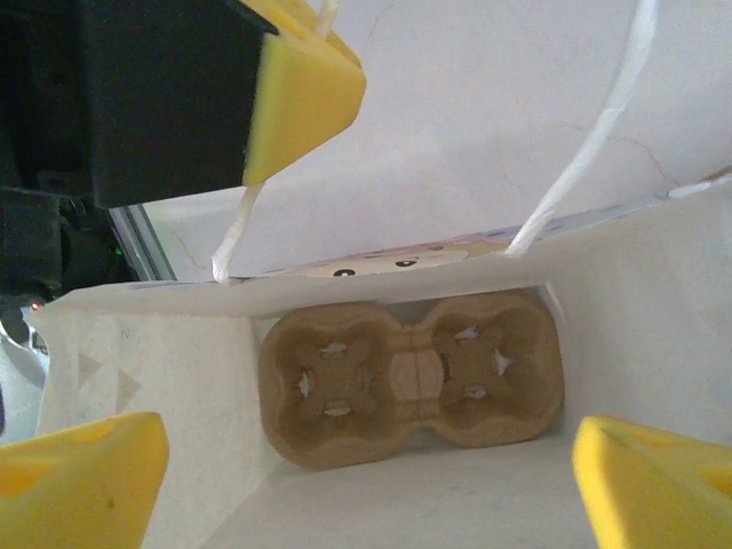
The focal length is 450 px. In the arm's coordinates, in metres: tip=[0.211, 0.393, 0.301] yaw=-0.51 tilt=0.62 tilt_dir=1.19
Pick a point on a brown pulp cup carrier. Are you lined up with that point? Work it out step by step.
Brown pulp cup carrier: at (351, 378)
Where the gripper would land if it went straight down: (397, 370)
Offset right in the picture ≈ -0.035 m
Offset up in the picture ≈ -0.008 m
Picture right, in the arm's axes = (cos(yaw), sin(yaw)) = (cos(-0.51), sin(-0.51)) = (0.873, -0.488)
Picture up, in the arm's axes = (-sin(yaw), cos(yaw)) = (0.488, 0.873)
Move = offset right × picture right + offset up × picture up = -0.035 × (0.873, -0.488) + (-0.008) × (0.488, 0.873) = (-0.034, 0.010) m
Goal = tip + move = (0.211, 0.393) + (-0.034, 0.010) = (0.177, 0.403) m
Length of the move = √((-0.034)² + 0.010²) = 0.035 m
Lined up (within 0.02 m)? 0.035 ≥ 0.02, so no
